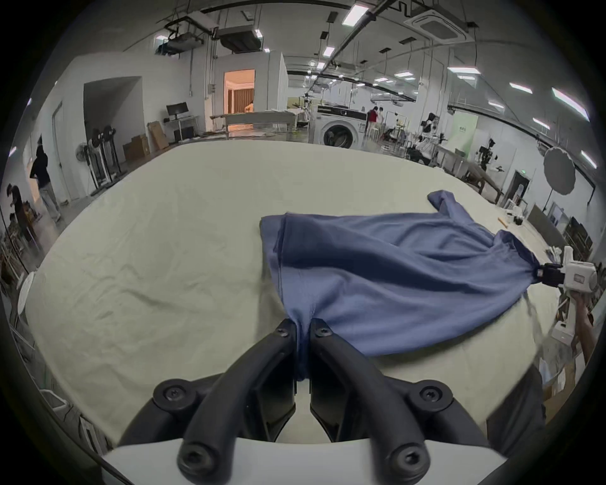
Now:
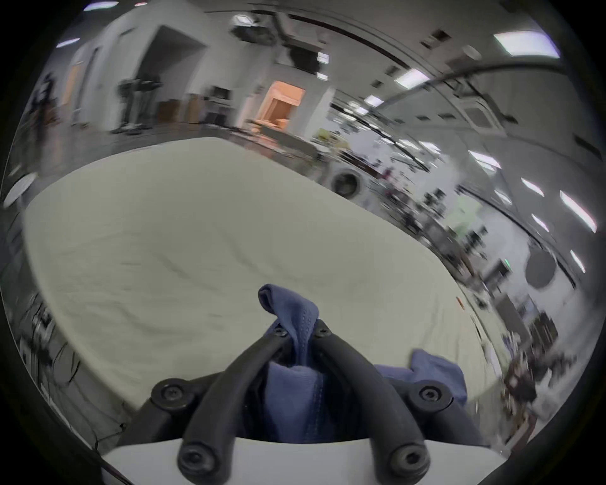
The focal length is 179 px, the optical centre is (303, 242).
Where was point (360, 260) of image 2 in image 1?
[386, 203]
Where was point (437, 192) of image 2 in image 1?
[431, 117]
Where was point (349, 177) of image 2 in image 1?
[337, 129]
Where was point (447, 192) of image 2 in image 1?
[440, 114]
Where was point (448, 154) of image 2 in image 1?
[425, 77]
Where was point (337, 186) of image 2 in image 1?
[329, 143]
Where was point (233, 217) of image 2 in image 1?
[213, 209]
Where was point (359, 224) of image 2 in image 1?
[367, 166]
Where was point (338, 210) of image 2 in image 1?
[338, 159]
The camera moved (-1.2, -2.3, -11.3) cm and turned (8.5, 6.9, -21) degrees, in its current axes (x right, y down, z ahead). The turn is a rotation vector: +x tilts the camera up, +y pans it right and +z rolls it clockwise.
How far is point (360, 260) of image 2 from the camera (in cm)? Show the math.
Match in image 1: (386, 203)
Lens distortion: too large to triangulate
Depth by eye ≈ 56.3 cm
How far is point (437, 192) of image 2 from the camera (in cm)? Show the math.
Match in image 1: (431, 117)
Lens distortion: too large to triangulate
Depth by eye ≈ 417.5 cm
